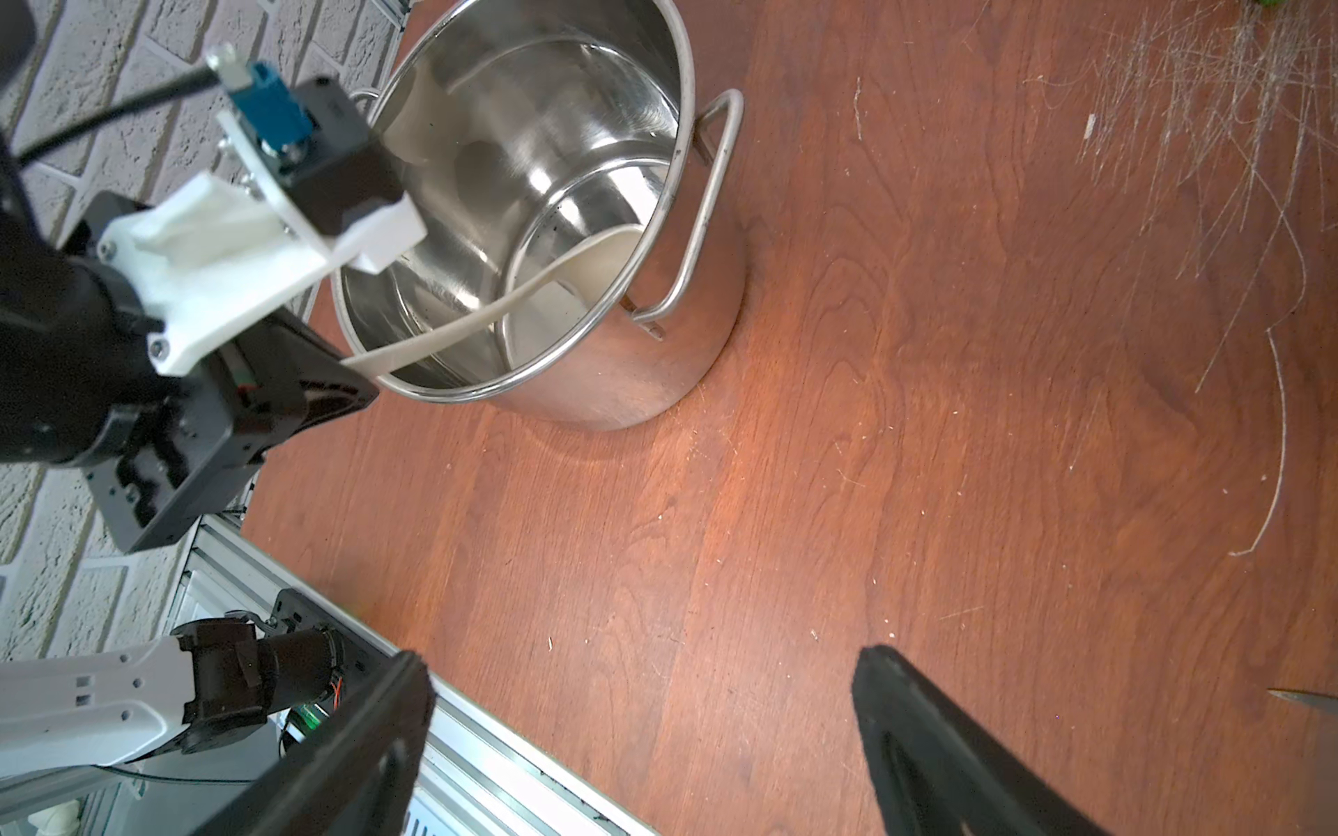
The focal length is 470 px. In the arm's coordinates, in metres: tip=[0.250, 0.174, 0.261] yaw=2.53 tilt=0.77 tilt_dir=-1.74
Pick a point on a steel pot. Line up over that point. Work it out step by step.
Steel pot: at (532, 126)
Where the gripper would land: (790, 571)
Offset right in the picture ≈ -0.182 m
Offset up in the picture ≈ 0.332 m
Picture right, in the arm's axes = (cos(yaw), sin(yaw)) = (cos(2.53), sin(2.53)) = (-0.819, 0.574)
Picture up, in the arm's axes = (-sin(yaw), cos(yaw)) = (-0.574, -0.819)
Move = offset right × picture right + offset up × picture up = -0.182 × (-0.819, 0.574) + 0.332 × (-0.574, -0.819) = (-0.042, -0.376) m
Goal = tip + move = (0.250, 0.174) + (-0.042, -0.376) = (0.208, -0.202) m
Length of the move = √((-0.042)² + (-0.376)²) = 0.378 m
Lined up before the move (within 0.02 m)? 0.378 ≥ 0.02, so no
